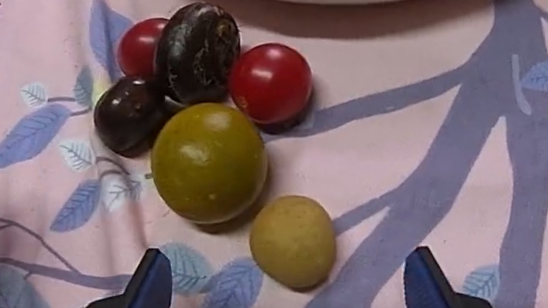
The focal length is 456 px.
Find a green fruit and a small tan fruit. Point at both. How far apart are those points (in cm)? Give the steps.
Green fruit: pixel (209, 163), depth: about 13.7 cm
Small tan fruit: pixel (292, 241), depth: about 12.9 cm
Gap across the image: about 3.3 cm
Depth gap = 13.7 - 12.9 = 0.8 cm
Total distance = sqrt(gap across the image^2 + depth gap^2) = sqrt(3.3^2 + 0.8^2) = 3.4 cm
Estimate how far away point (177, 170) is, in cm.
13.9
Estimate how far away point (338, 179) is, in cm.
16.2
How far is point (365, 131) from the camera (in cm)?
17.2
